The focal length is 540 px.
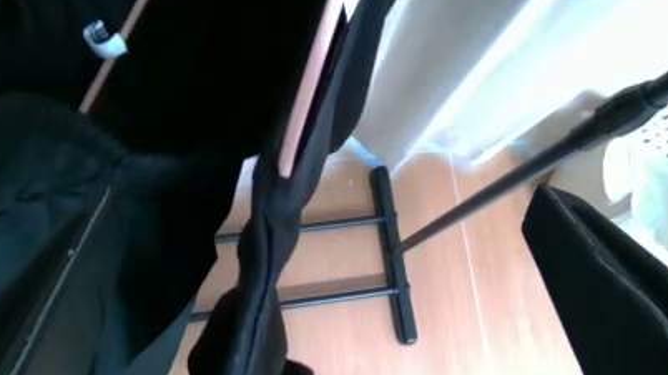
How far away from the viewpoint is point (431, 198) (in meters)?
1.326

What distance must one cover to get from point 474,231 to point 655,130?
436 millimetres

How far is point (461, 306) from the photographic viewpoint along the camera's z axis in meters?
1.250

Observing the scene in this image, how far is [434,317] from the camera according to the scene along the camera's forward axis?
1.233 metres

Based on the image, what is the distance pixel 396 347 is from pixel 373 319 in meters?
0.080

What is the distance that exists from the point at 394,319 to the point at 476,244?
0.888 ft

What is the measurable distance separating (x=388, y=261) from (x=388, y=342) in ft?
0.603

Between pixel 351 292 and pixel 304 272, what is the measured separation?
0.376ft

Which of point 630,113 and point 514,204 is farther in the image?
point 514,204

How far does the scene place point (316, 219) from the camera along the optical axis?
4.155ft

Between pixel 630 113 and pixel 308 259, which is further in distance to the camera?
pixel 308 259

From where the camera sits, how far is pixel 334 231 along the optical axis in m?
1.267

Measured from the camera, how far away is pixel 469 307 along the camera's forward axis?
125.1cm

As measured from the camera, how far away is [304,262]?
123.4cm

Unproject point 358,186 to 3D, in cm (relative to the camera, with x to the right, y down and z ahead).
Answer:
(5.5, 0.0, 130.8)

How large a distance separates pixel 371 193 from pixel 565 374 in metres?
0.600

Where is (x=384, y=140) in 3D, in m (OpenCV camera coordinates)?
(0.106, -0.099, 1.179)

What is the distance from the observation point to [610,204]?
3.444 ft

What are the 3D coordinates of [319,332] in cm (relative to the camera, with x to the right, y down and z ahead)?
(-3.2, 32.6, 118.8)

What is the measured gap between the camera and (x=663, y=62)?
0.907m

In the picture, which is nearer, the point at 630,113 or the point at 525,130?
the point at 630,113
